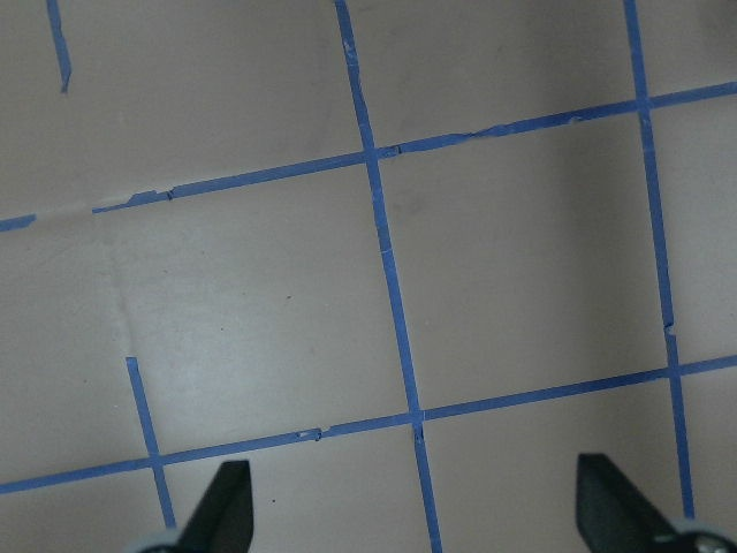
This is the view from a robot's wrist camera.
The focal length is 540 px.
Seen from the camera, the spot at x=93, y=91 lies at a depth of 46.2 centimetres.
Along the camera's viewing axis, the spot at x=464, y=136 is 46.4 centimetres out.
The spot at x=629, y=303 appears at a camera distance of 48.0 centimetres.
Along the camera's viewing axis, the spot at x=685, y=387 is 48.9 centimetres out.
